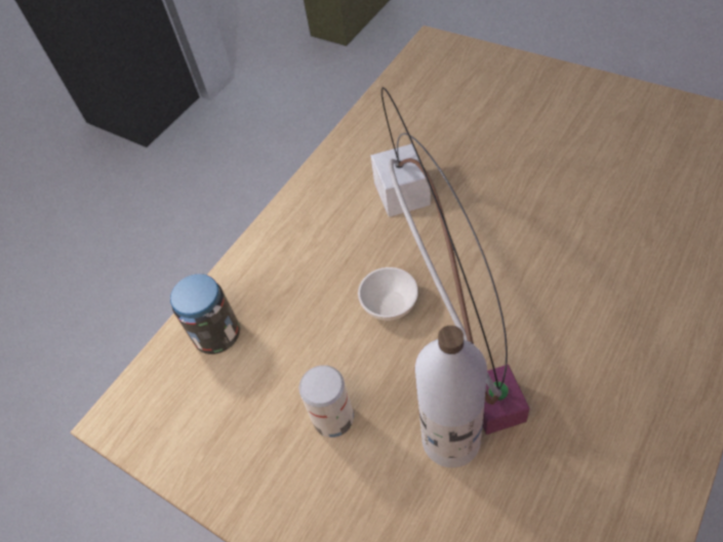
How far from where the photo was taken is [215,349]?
1.113m

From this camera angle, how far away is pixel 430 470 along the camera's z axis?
0.973 m

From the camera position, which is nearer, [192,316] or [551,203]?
[192,316]

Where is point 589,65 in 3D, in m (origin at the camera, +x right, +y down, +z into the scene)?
(0.901, -0.816, 2.572)

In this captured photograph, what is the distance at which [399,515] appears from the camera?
94.1 centimetres

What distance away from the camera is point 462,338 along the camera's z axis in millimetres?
744

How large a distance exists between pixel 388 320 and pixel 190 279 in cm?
33.4

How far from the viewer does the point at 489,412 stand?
0.959 meters

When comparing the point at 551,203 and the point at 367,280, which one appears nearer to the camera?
the point at 367,280

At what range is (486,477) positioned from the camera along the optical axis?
958 millimetres

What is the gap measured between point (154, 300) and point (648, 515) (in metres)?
1.642

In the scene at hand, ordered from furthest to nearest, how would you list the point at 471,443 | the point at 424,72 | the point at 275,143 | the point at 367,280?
the point at 275,143
the point at 424,72
the point at 367,280
the point at 471,443

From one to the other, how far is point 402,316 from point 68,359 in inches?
53.83

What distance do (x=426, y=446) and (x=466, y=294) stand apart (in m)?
0.296

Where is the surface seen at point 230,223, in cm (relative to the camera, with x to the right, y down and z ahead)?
(-46.1, -16.6, 228.8)

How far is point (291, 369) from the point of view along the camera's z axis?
1.097 m

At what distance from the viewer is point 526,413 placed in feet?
3.179
